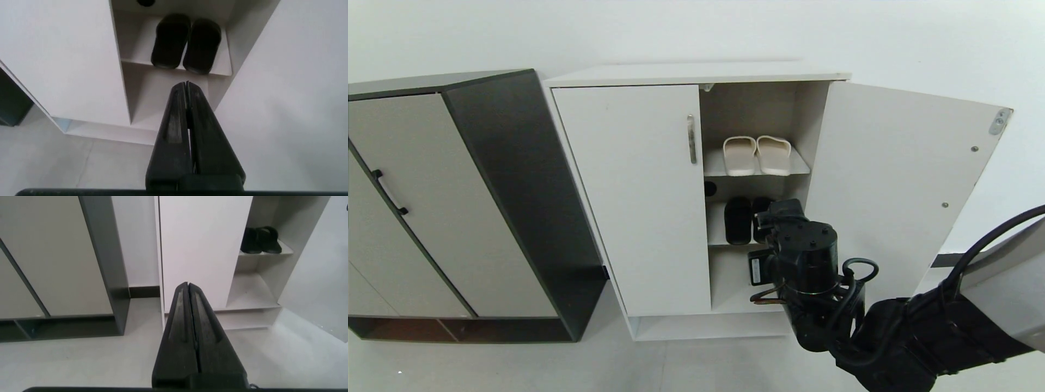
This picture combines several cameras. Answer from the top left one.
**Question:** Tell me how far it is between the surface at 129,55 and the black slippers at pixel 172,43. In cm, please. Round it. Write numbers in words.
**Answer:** Twelve centimetres

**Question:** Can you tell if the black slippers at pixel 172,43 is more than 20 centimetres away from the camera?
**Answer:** Yes

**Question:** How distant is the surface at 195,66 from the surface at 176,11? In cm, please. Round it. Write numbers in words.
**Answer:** Twenty-one centimetres

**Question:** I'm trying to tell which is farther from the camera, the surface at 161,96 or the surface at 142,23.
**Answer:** The surface at 161,96

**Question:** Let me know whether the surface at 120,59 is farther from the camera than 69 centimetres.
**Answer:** No

